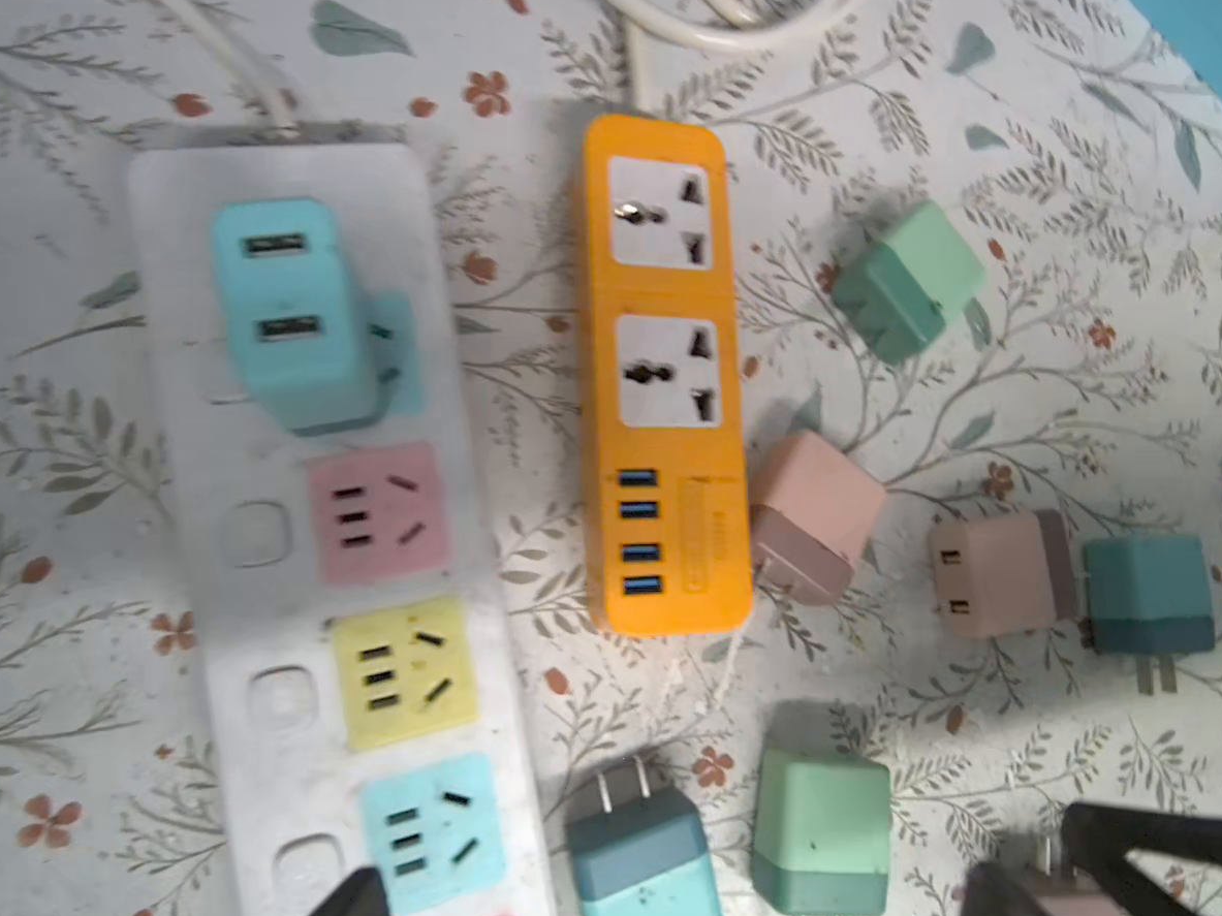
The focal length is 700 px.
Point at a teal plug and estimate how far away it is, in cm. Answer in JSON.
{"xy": [641, 862], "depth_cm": 20.8}
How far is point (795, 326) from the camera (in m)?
0.274
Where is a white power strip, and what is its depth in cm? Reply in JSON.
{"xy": [296, 777], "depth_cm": 18.3}
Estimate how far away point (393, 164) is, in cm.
20.6
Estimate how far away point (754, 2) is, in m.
0.285
